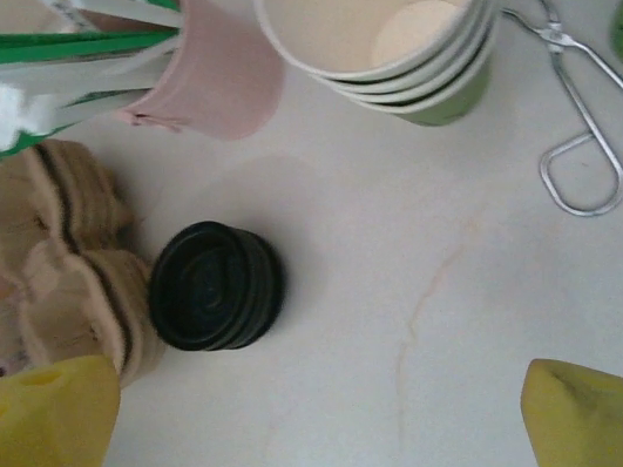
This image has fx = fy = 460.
1. Is rightward gripper motion going to take it away from the cups?
no
2. If the lids at (217, 285) marks the destination, how far should the cups at (381, 15) travel left/right, up/down and forward/back as the camera sees it? Answer in millimetres.
left: 107 millimeters, down: 163 millimeters, forward: 70 millimeters
